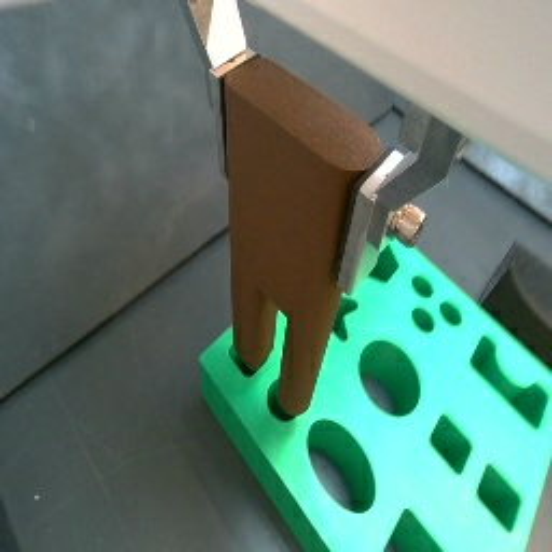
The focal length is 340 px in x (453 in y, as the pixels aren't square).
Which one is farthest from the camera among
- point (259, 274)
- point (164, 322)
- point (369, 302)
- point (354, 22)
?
point (164, 322)

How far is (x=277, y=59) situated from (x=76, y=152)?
27.3 centimetres

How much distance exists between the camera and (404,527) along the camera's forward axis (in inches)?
9.61

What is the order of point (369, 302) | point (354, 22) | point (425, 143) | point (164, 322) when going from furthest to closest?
point (164, 322) → point (369, 302) → point (425, 143) → point (354, 22)

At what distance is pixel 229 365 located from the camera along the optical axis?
0.267 m

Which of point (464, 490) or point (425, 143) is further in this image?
point (464, 490)

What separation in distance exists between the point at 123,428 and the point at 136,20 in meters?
0.288

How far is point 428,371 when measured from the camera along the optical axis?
0.287 meters

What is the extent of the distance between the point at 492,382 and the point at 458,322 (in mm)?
49

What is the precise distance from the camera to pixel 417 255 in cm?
35.6

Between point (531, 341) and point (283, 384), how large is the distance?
0.285m

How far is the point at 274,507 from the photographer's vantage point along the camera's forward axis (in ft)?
0.873

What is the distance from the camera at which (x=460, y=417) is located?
0.886 feet

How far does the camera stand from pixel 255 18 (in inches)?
16.78

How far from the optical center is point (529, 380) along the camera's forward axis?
29.6cm

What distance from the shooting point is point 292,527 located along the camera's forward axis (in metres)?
0.254

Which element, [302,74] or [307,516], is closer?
[307,516]

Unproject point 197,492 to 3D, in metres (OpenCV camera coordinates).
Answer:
(-0.057, 0.127, 0.265)

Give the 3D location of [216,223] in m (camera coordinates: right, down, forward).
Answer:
(-0.061, -0.048, 0.393)

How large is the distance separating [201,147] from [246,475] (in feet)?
0.849

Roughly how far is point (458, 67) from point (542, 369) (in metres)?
0.333

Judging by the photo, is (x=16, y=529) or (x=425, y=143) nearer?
(x=425, y=143)

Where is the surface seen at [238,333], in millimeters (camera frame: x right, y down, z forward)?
(-21, 28, 228)
